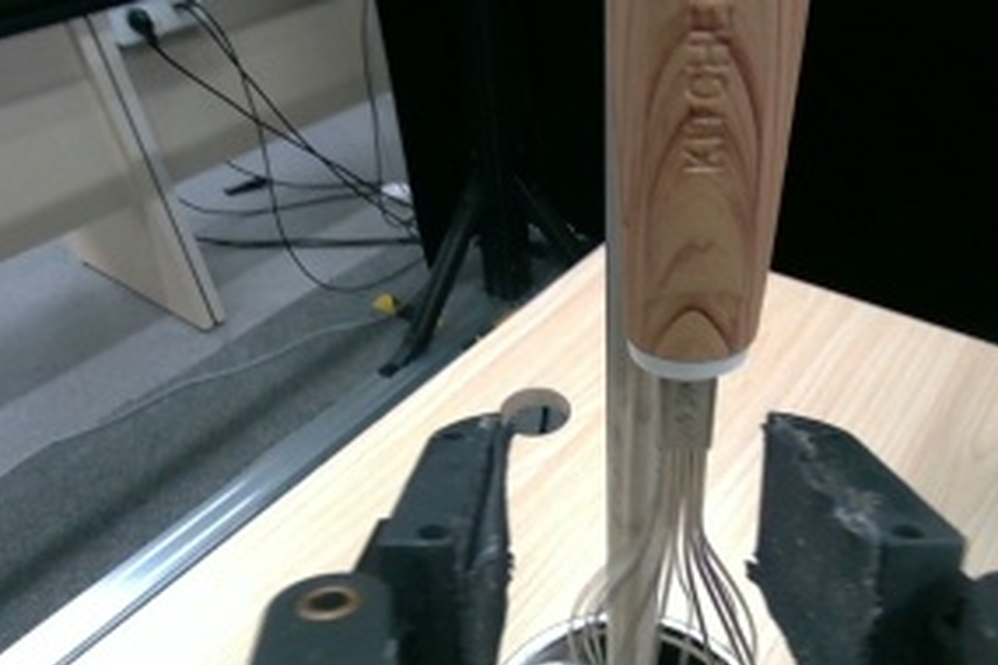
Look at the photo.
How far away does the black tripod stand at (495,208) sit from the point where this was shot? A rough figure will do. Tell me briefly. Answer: Around 162 cm.
